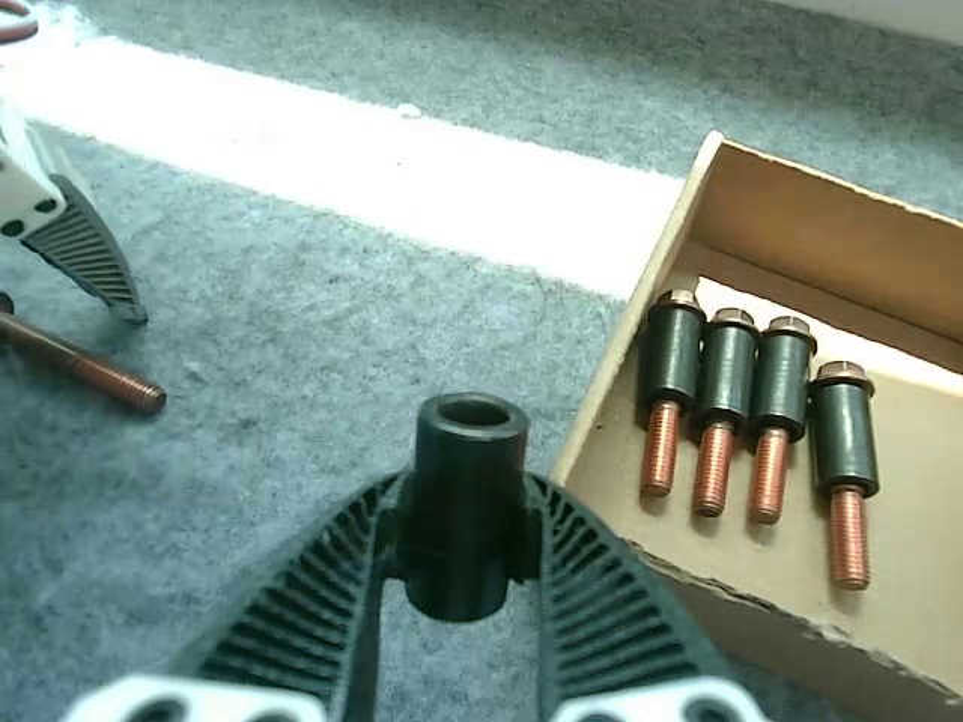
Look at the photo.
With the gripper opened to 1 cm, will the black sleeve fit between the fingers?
no
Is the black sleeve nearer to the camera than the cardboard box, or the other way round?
black sleeve
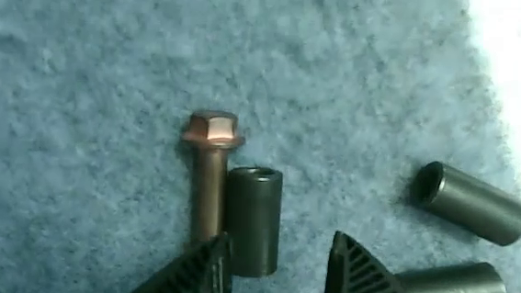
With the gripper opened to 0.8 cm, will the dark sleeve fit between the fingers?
no
